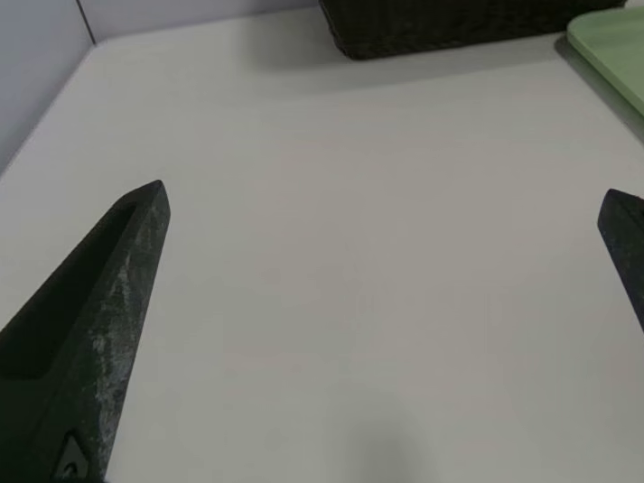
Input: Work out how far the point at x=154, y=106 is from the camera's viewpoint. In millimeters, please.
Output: Its depth is about 468 millimeters.
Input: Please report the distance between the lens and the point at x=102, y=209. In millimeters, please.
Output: About 362 millimeters.
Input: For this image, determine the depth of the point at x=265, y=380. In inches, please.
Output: The depth is 9.6 inches.
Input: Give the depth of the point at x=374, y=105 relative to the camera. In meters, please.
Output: Looks like 0.413 meters.
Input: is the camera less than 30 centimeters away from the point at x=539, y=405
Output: Yes.
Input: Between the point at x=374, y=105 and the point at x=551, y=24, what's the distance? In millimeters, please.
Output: Best guess: 171 millimeters.
